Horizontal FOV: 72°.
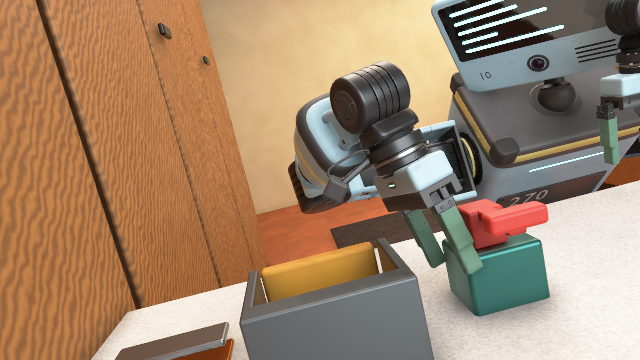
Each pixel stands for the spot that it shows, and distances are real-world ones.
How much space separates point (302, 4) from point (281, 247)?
2.613 m

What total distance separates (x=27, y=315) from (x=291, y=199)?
437.7cm

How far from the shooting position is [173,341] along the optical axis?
1.779 ft

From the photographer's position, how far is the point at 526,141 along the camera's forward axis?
0.865 meters

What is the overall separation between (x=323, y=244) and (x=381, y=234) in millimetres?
453

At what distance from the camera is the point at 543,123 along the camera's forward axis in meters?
0.886

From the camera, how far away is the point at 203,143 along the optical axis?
1819 millimetres

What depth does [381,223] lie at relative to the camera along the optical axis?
3.383 metres

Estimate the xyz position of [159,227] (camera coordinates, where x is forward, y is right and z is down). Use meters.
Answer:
(1.029, -0.375, 0.111)

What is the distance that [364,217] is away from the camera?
374.9 cm

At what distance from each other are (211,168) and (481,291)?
4.992 feet

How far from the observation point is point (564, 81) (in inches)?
35.01

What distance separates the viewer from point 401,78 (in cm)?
48.9

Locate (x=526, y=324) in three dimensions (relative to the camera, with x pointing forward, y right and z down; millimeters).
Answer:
(457, 214, 150)

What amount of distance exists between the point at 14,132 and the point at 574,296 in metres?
0.705

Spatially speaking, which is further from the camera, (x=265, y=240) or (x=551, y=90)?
(x=265, y=240)

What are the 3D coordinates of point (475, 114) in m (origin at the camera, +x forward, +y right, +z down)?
(0.921, 0.325, -0.137)

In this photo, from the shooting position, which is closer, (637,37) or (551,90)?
(637,37)

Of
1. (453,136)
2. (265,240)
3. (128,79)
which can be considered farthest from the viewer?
(265,240)

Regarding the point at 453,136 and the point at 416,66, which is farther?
the point at 416,66

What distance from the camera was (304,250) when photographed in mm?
3259

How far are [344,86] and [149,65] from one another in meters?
0.994

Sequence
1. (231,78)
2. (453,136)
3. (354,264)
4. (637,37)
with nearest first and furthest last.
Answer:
(354,264), (637,37), (453,136), (231,78)
